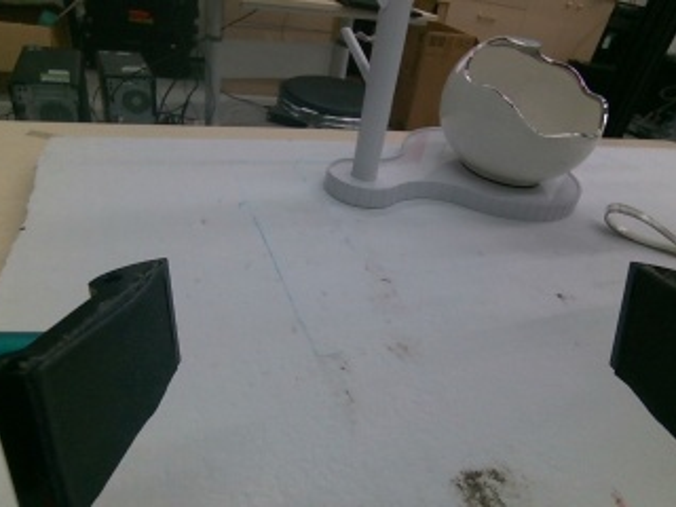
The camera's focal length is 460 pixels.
What's the distance to the surface at column 326, row 100 from the camera position?
It's about 121.4 centimeters away.
The egg-shaped white bowl @ column 518, row 117 — depth?
Approximately 33.4 centimeters.
Distance of the surface at column 393, row 480 from the lens?
17.4 centimeters from the camera.
